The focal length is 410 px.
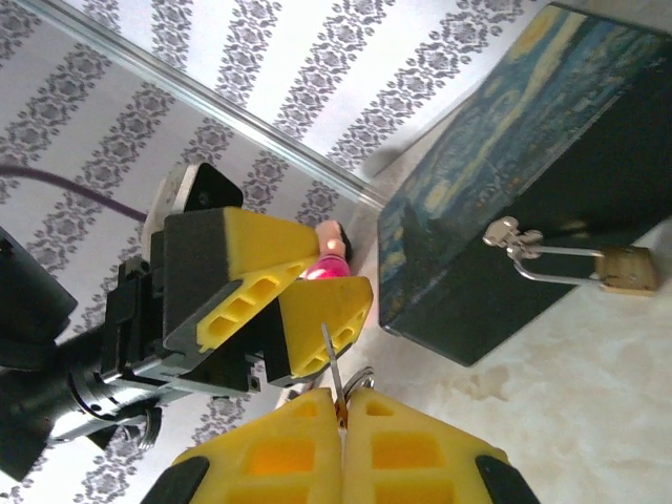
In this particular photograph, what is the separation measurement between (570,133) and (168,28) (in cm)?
76.4

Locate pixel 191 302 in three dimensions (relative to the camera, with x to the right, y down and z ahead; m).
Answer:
(-0.054, 0.017, 0.155)

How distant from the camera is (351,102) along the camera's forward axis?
74.6 cm

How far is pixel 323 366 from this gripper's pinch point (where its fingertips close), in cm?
14.7

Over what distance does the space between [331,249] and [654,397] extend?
52.2 centimetres

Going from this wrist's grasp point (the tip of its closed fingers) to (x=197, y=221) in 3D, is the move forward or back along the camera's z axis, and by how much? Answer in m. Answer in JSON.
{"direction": "forward", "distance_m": 0.079}

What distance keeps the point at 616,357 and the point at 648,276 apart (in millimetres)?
49

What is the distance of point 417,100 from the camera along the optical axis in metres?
0.683

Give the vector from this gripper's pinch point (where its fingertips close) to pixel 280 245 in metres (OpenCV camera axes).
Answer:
(-0.023, -0.040, 0.073)

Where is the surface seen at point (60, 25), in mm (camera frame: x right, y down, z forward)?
(-534, -447, 792)

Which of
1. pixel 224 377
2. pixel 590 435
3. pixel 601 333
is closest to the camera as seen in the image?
pixel 224 377

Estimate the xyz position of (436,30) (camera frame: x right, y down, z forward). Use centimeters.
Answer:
(13.7, -30.8, 56.0)

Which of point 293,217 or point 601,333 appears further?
point 293,217

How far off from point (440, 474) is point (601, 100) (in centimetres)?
22.8

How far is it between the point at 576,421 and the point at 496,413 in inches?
2.49

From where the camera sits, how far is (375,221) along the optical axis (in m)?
0.743

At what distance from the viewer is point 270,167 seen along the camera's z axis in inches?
35.98

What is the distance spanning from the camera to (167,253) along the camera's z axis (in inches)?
6.73

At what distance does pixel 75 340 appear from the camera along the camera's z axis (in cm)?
22.4

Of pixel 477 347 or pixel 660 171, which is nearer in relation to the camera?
pixel 660 171

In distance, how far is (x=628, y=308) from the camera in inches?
9.48

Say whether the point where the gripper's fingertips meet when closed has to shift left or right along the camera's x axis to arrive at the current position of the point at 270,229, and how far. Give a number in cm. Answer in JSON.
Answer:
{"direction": "left", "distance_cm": 2.7}

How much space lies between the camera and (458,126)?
0.372 m

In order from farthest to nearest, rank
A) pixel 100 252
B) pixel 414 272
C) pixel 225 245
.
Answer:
pixel 100 252
pixel 414 272
pixel 225 245

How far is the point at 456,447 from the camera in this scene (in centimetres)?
6.6

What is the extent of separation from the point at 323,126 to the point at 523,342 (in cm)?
64.8

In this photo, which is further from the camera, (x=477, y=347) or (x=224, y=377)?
(x=477, y=347)
